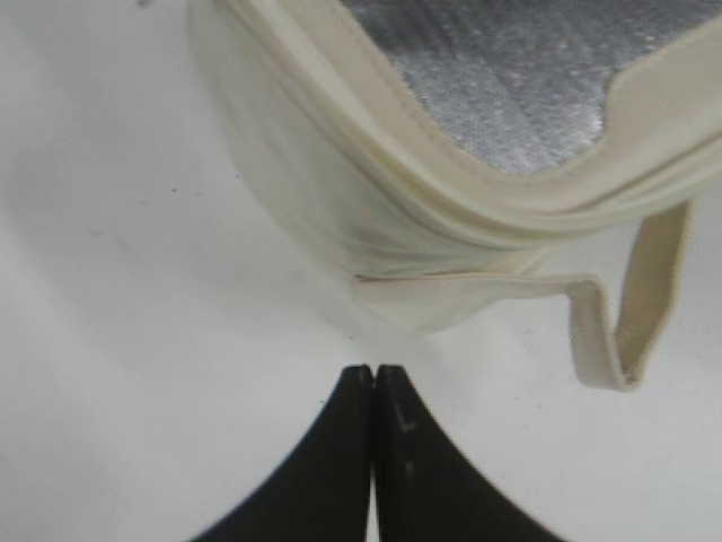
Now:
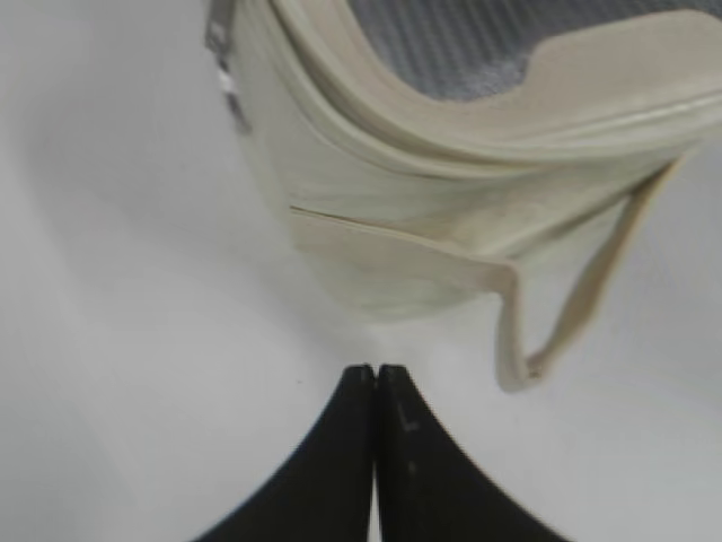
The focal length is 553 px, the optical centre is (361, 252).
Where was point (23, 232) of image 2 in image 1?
[11, 290]
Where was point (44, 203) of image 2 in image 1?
[28, 255]
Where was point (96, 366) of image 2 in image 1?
[119, 427]
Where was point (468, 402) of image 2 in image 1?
[506, 407]
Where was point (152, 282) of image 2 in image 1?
[162, 327]
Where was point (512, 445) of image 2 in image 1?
[555, 445]
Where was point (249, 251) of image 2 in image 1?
[259, 278]
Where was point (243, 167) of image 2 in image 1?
[236, 186]
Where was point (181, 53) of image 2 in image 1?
[146, 62]
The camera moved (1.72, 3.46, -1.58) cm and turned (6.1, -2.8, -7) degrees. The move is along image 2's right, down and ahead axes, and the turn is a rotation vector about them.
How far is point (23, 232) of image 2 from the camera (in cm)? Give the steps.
In image 1: (11, 290)
Lens distortion: small
With the camera's turn undone = (11, 290) rotated by (-6.1, 2.8, 7) degrees = (39, 307)
Disparity in y = 307 - 232 = 75 px
Pixels from centre = 307 - 252 = 55 px
Depth = (focal length · move down - pixels from centre · move ahead) / disparity = (553 · 3.46 - 55 · (-1.58)) / 75 = (1913.38 - (-86.9)) / 75 = 2000.28 / 75 = 26.7 cm
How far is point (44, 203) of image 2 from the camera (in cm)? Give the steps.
In image 1: (28, 255)
Lens distortion: small
With the camera's turn undone = (28, 255) rotated by (-6.1, 2.8, 7) degrees = (62, 275)
Disparity in y = 275 - 203 = 72 px
Pixels from centre = 275 - 252 = 23 px
Depth = (focal length · move down - pixels from centre · move ahead) / disparity = (553 · 3.46 - 23 · (-1.58)) / 72 = (1913.38 - (-36.34)) / 72 = 1949.72 / 72 = 27.1 cm
